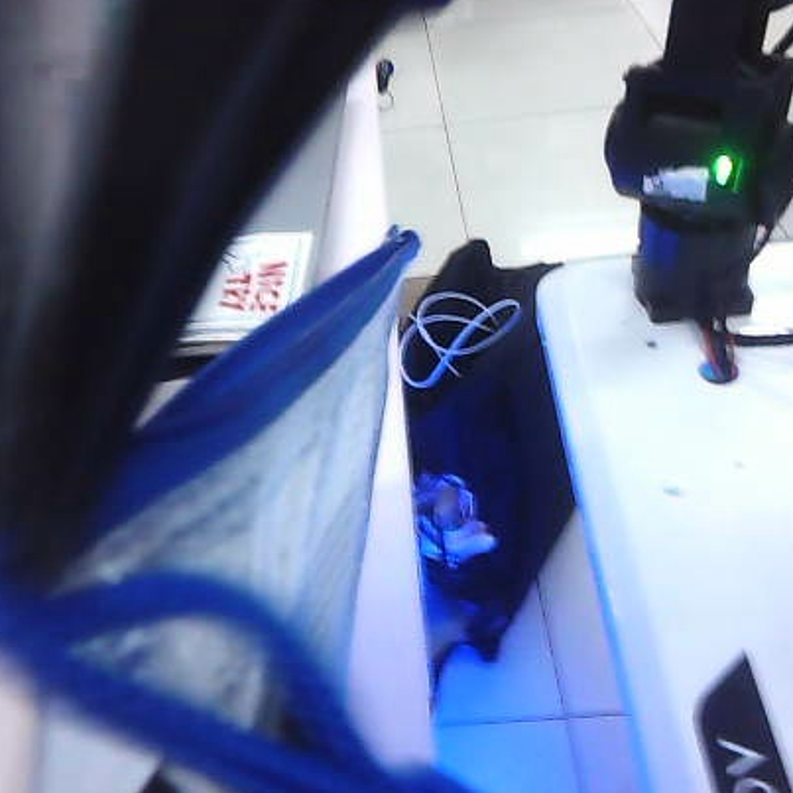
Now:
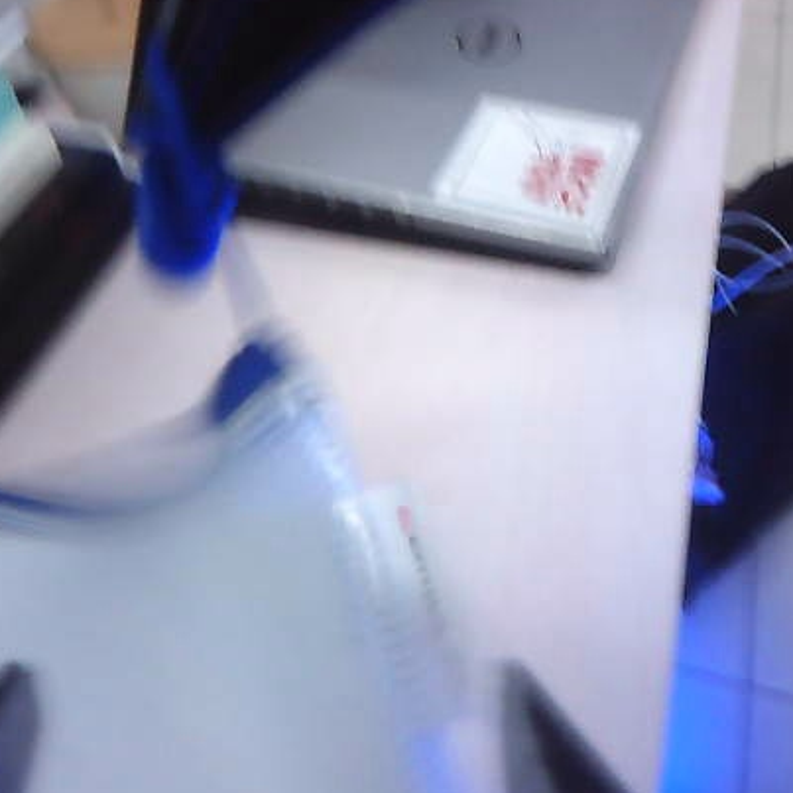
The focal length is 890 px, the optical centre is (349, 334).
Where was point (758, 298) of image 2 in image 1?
[472, 357]
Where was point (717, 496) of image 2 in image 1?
[491, 544]
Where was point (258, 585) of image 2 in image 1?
[29, 736]
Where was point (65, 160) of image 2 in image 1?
out of view
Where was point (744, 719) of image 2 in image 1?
[572, 749]
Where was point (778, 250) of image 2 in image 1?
[478, 315]
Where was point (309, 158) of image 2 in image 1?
hidden
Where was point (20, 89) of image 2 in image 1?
out of view
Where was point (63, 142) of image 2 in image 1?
out of view
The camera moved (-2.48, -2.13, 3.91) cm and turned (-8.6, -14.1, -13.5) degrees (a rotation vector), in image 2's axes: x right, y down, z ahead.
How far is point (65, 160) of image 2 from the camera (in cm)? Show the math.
Same point in image 1: out of view, so can't triangulate
Estimated depth ≈ 49.1 cm
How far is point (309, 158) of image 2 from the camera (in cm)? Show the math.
Same point in image 1: hidden, so can't triangulate
Estimated depth ≈ 50.8 cm
